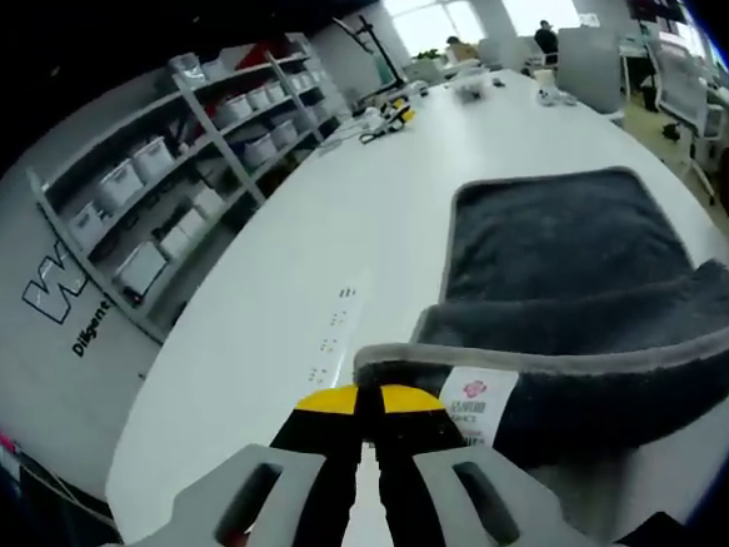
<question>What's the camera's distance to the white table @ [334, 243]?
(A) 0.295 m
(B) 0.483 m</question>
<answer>(B)</answer>
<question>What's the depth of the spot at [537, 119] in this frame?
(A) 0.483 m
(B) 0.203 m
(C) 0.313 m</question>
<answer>(A)</answer>
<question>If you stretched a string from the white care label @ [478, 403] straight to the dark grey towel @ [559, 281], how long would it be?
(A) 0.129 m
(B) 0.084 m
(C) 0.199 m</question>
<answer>(C)</answer>
